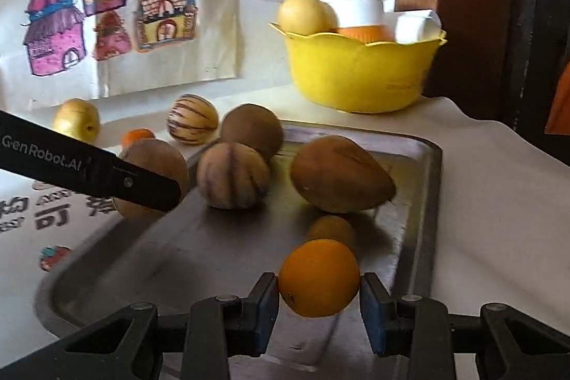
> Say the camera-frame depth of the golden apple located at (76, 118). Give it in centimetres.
32.8
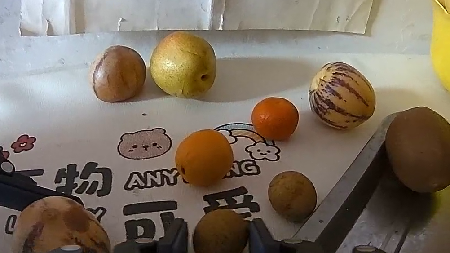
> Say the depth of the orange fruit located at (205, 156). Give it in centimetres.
19.2
